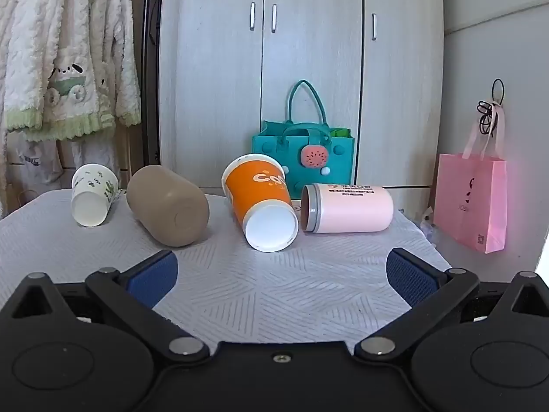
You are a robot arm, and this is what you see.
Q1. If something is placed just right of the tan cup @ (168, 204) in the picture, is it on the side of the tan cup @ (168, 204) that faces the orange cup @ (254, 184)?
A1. yes

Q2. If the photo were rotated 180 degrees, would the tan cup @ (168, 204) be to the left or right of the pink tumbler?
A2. right

